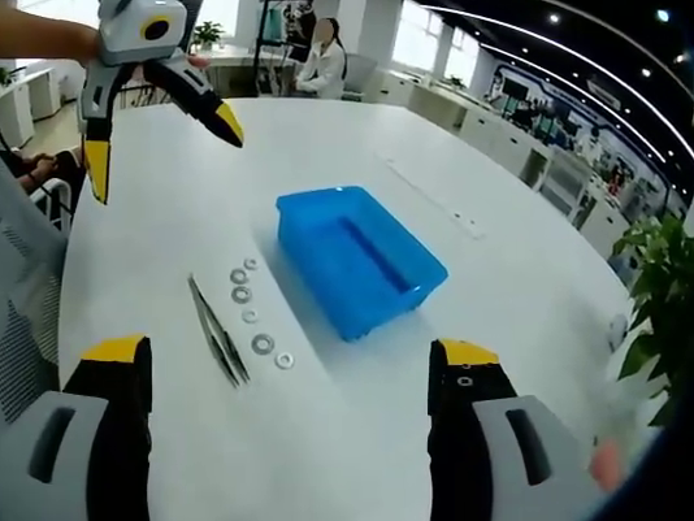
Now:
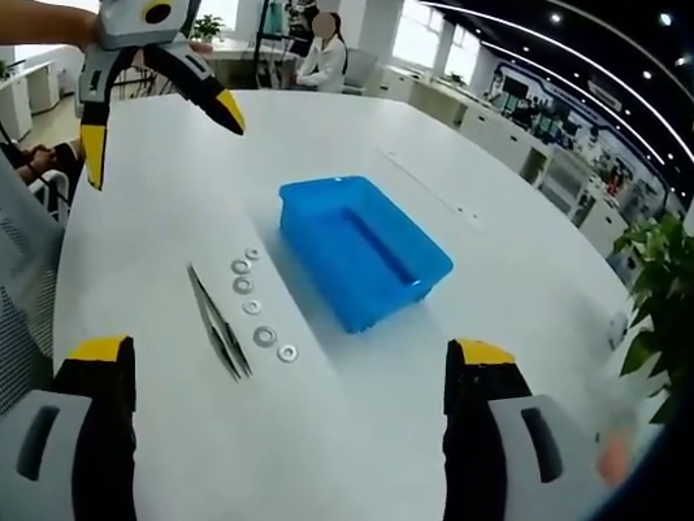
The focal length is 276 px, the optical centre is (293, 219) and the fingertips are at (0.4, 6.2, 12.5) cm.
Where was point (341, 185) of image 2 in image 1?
[337, 195]
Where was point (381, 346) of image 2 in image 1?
[376, 353]
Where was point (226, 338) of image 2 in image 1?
[225, 346]
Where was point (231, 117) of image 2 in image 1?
[230, 130]
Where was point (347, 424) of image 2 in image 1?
[342, 428]
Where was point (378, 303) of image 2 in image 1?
[374, 311]
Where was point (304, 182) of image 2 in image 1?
[302, 193]
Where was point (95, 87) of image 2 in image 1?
[97, 103]
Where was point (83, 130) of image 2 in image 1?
[87, 145]
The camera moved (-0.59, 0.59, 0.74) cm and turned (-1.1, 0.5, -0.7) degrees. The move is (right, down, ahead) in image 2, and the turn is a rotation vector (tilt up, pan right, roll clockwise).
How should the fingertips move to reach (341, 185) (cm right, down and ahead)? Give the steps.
Match in image 1: (337, 195)
Lens distortion: small
Corrected for the turn = (337, 195) rotated by (1.1, -0.5, 0.7) degrees = (335, 190)
Disparity in x = 335 - 341 = -6 px, too small to triangulate
Depth by eye ~ 33.2 cm
Right of the camera ~ 5.9 cm
Down from the camera ~ -4.2 cm
Offset = (right, down, depth) - fingertips = (5.9, -4.2, 33.2) - (0.4, 6.2, 12.5) = (5.5, -10.4, 20.7) cm
Between the fingers? no
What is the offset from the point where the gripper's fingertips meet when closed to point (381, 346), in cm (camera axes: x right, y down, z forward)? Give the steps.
Match in image 1: (376, 353)
Lens distortion: large, but it mostly cancels out here
Corrected for the turn = (376, 353) rotated by (1.1, -0.5, 0.7) degrees = (371, 347)
Disparity in x = 371 - 381 = -10 px
Pixels from centre = 371 - 293 = 78 px
Depth = (focal length * move right - pixels from centre * move ahead) / disparity = (276 * (-0.59) - 78 * 0.74) / (-10) = (-162.84 - 57.72) / (-10) = -220.56 / (-10) = 22.1 cm
Right of the camera ~ 8.0 cm
Down from the camera ~ 11.4 cm
Offset = (right, down, depth) - fingertips = (8.0, 11.4, 22.1) - (0.4, 6.2, 12.5) = (7.6, 5.2, 9.6) cm
Between the fingers? no
